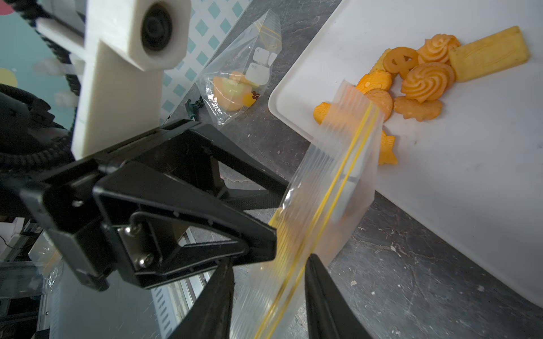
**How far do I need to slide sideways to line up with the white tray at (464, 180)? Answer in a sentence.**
To be in line with the white tray at (464, 180), the fingertips should slide 19.5 centimetres right.

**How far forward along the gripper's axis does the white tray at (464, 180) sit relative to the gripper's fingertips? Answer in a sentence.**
Measured along the approach axis, the fingertips are short of the white tray at (464, 180) by 10.0 centimetres.

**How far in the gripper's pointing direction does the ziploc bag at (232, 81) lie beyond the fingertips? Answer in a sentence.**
The remaining forward travel before the fingers are even with the ziploc bag at (232, 81) is 29.4 centimetres.

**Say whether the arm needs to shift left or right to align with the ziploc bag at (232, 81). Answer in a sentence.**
For alignment with the ziploc bag at (232, 81), the direction of travel is left.

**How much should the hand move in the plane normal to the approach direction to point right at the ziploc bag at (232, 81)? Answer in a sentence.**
The sideways and vertical offset from the gripper's axis to the ziploc bag at (232, 81) is 6.2 centimetres left and 6.0 centimetres up.

